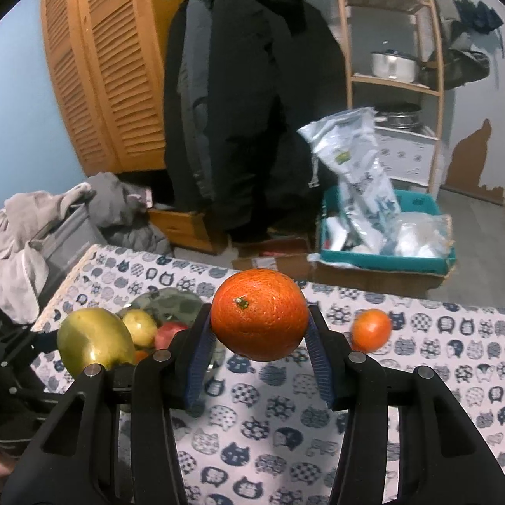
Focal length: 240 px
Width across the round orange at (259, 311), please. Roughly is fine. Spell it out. forty-three millimetres
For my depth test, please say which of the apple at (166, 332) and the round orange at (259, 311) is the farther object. the apple
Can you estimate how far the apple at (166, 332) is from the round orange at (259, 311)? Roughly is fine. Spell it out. three hundred one millimetres
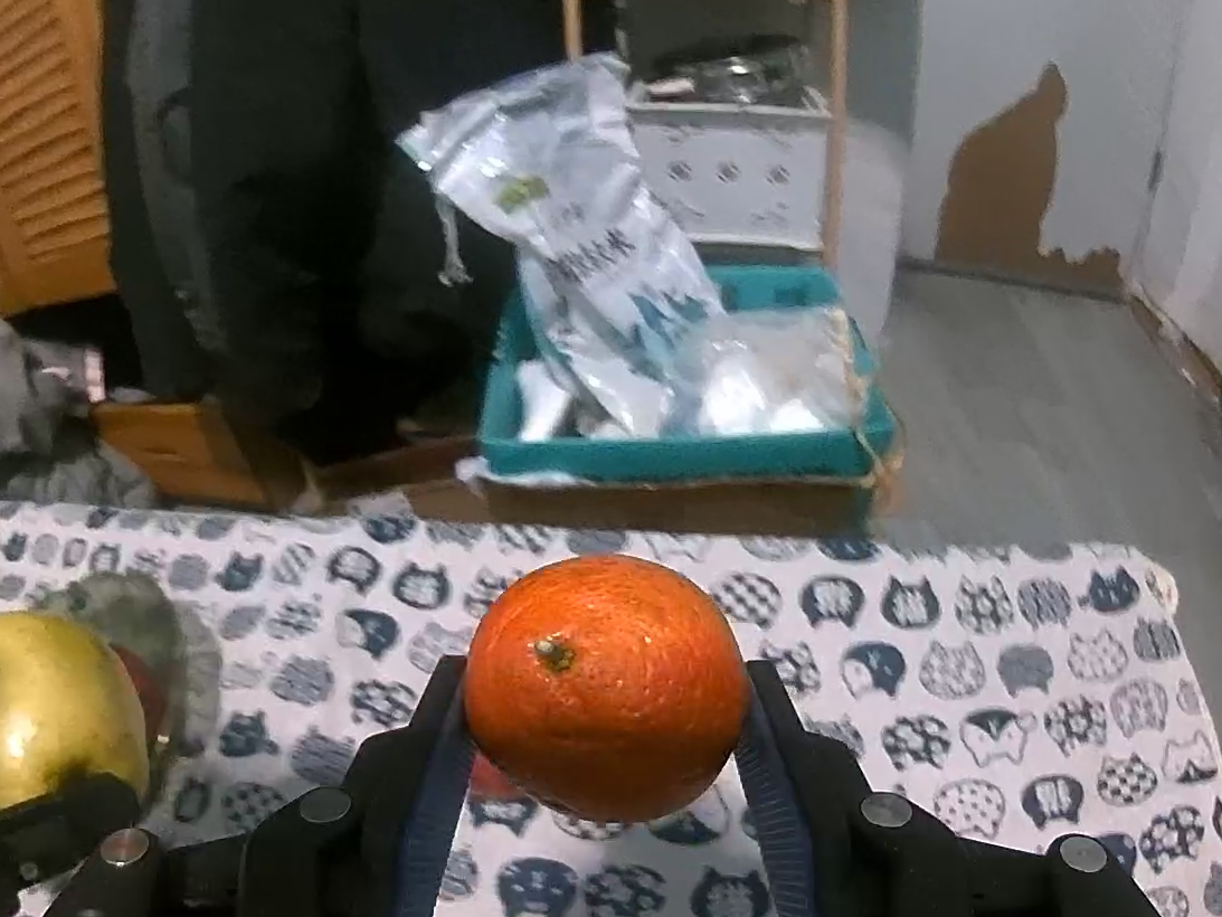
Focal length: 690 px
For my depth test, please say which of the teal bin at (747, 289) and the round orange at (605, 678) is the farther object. the teal bin
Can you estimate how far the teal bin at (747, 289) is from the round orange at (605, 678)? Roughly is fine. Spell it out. seven hundred five millimetres
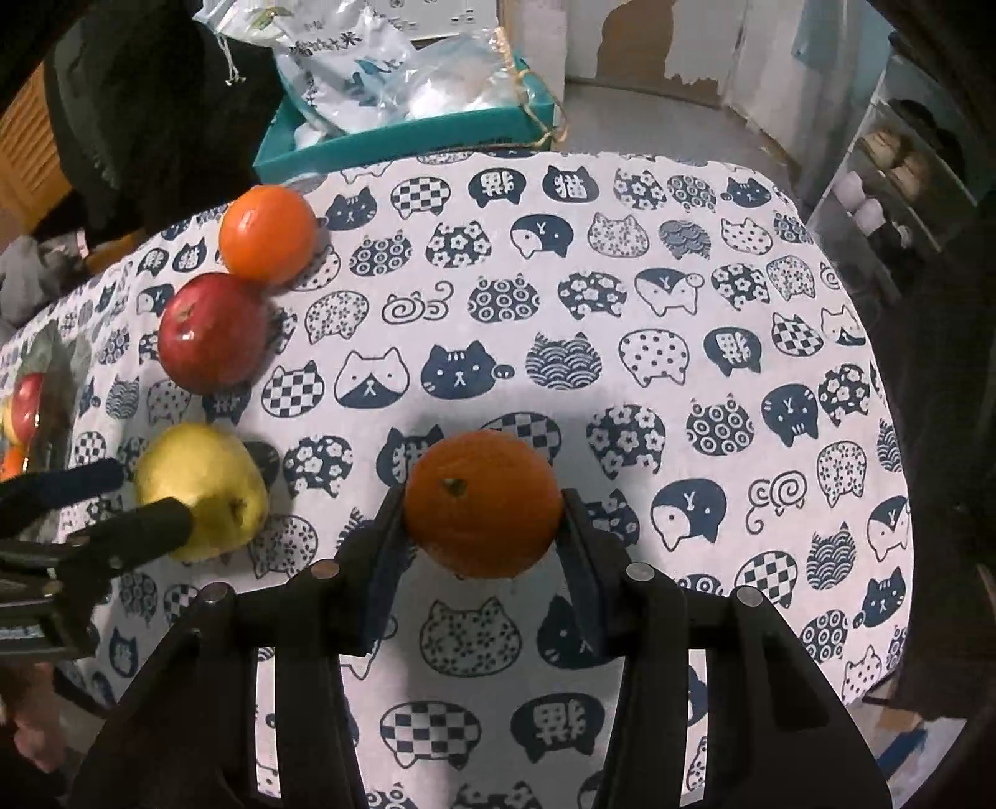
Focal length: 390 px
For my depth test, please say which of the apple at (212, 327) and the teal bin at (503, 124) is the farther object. the teal bin
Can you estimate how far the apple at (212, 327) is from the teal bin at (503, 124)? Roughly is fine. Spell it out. three hundred fifty-seven millimetres
